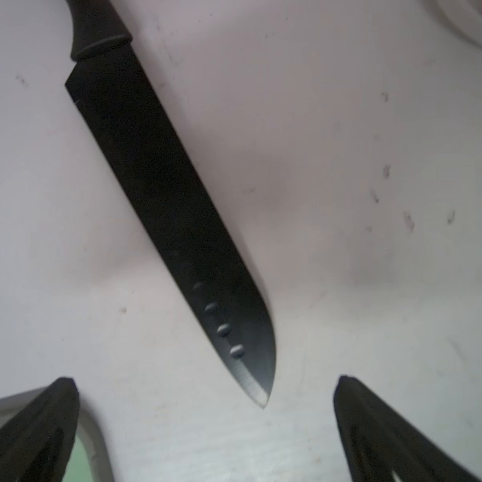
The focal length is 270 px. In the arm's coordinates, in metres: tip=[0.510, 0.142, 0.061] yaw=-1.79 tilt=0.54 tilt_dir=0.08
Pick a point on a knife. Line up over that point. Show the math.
Knife: pixel (173, 217)
Where the gripper would land: (220, 347)
Error right in the picture: about -0.026 m
Error up in the picture: about 0.064 m
Picture right, in the arm's axes = (cos(yaw), sin(yaw)) = (cos(-1.79), sin(-1.79)) = (-0.217, -0.976)
Picture up, in the arm's axes = (-sin(yaw), cos(yaw)) = (0.976, -0.217)
Move = error right * picture right + error up * picture up = -0.026 * (-0.217, -0.976) + 0.064 * (0.976, -0.217) = (0.068, 0.011) m
Target = tip + move = (0.510, 0.142) + (0.068, 0.011) = (0.578, 0.153) m
Length of the move = sqrt(0.068^2 + 0.011^2) = 0.069 m
Lined up already (within 0.02 m)? 0.069 >= 0.02, so no
